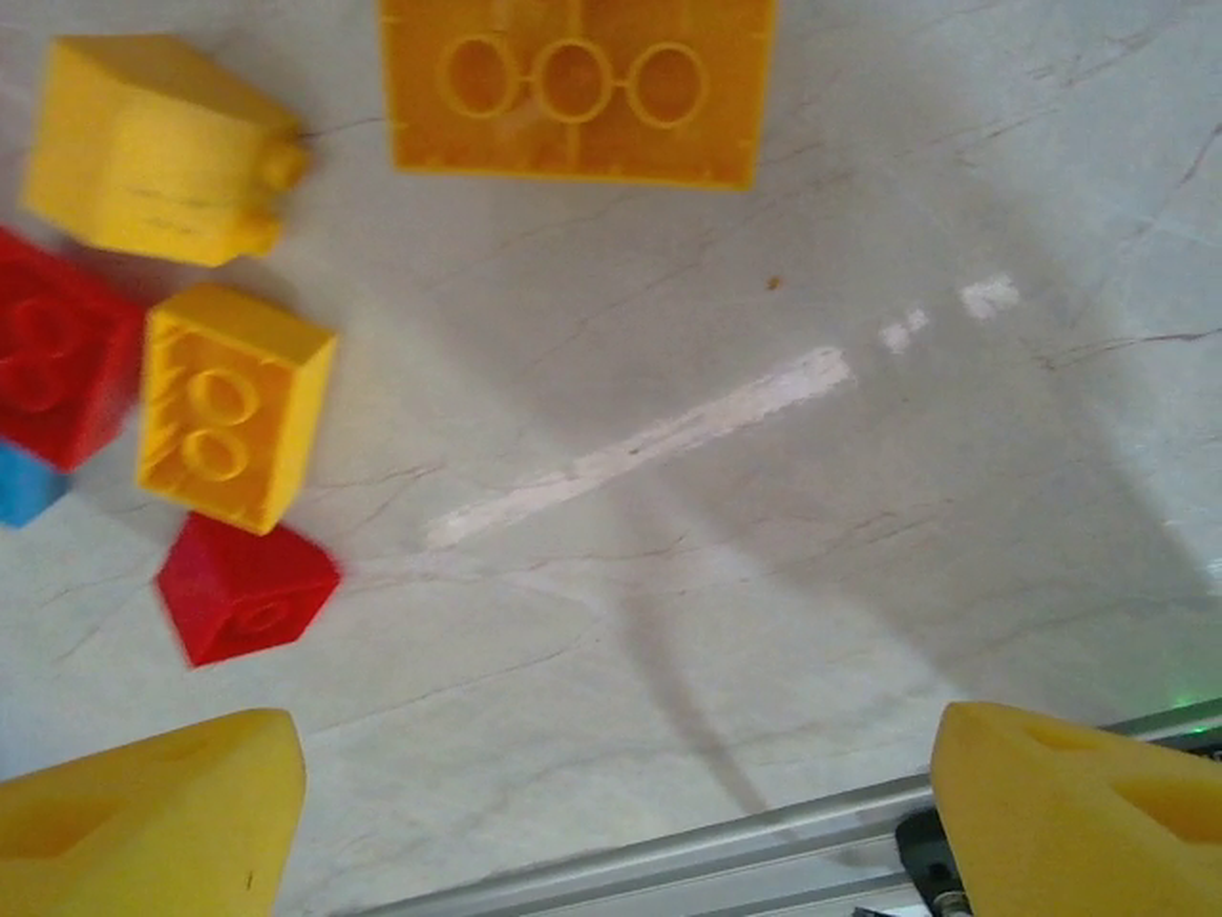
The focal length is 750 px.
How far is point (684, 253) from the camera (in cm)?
15.8
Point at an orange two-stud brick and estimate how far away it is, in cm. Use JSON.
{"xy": [230, 405], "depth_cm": 16.3}
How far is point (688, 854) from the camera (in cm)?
26.7
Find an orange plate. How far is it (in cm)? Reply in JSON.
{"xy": [573, 86], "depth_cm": 12.6}
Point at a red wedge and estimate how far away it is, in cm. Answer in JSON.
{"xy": [245, 589], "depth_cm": 18.5}
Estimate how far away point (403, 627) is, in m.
0.221
